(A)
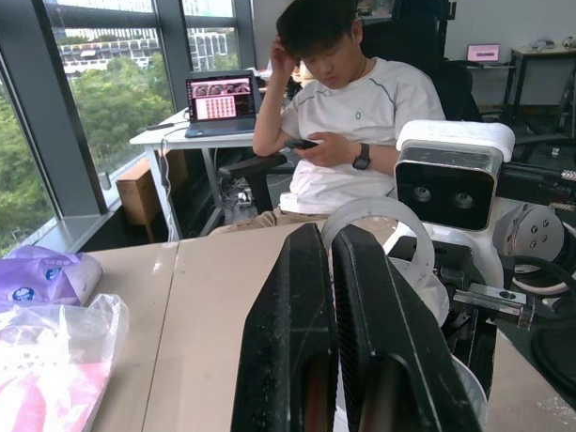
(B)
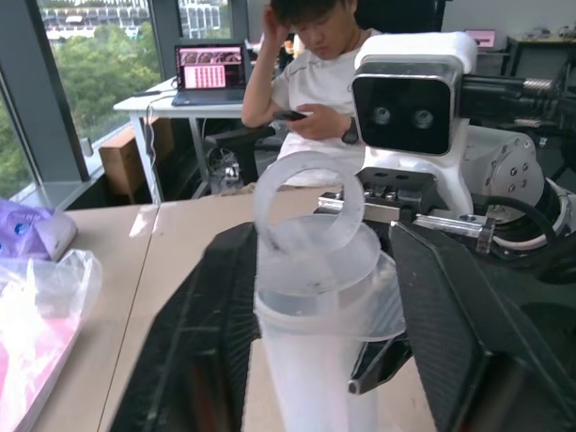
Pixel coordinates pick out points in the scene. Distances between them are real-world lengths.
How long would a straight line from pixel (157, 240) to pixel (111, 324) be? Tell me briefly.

Straight line: 14.8 cm.

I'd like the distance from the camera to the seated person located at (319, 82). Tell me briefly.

103.3 cm, roughly.

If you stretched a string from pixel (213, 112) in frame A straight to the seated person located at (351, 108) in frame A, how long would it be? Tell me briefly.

Looks like 71.4 cm.

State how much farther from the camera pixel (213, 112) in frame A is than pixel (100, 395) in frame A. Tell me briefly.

The gap is 119.8 cm.

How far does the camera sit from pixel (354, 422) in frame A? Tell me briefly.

Maybe 6.4 cm.

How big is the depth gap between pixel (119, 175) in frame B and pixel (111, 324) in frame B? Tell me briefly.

102.1 cm, approximately.

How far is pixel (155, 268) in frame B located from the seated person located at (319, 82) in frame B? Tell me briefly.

77.7 cm

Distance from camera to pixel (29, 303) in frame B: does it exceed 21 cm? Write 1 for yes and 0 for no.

1

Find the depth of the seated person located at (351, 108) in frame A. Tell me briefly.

Estimated at 101.9 cm.

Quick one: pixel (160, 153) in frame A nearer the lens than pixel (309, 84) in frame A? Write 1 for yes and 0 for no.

0

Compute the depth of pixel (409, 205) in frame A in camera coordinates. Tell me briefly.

Around 16.9 cm.

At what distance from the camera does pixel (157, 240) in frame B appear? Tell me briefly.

Pixel (157, 240) in frame B sits about 49.1 cm away.

